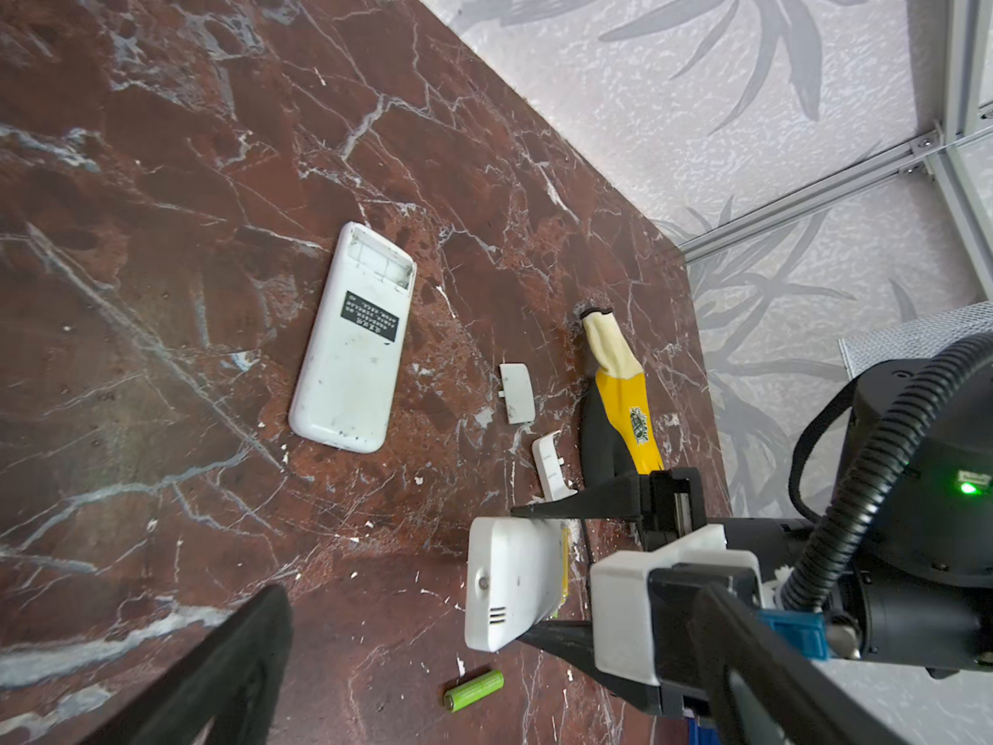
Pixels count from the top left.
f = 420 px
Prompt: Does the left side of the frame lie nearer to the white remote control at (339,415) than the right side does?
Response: Yes

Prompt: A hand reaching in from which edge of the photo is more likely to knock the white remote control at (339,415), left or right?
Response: Left

